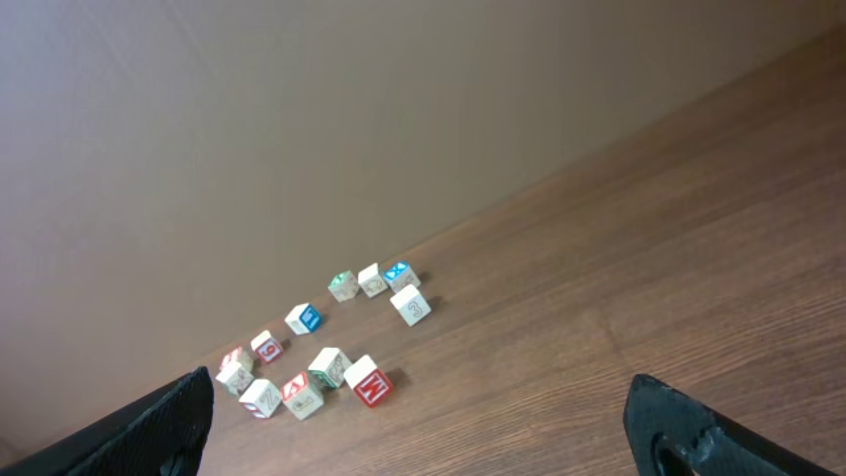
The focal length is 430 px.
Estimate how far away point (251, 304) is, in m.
0.69
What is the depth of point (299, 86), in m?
0.55
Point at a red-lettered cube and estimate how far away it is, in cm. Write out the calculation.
Position in the image: (372, 385)
Edges: (353, 363), (383, 399)
Span in the image = sqrt((383 - 353)^2 + (399 - 363)^2) = 47 px
Physical span ≈ 4.2 cm
Depth = focal length * physical span / span in the image = 430 * 4.2 / 47 = 38.4 cm
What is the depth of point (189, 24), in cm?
52.4
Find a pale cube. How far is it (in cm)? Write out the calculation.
Position in the image: (410, 303)
Edges: (401, 291), (420, 318)
Span in the image = sqrt((420 - 401)^2 + (318 - 291)^2) = 33 px
Physical span ≈ 3.6 cm
Depth = focal length * physical span / span in the image = 430 * 3.6 / 33 = 46.9 cm
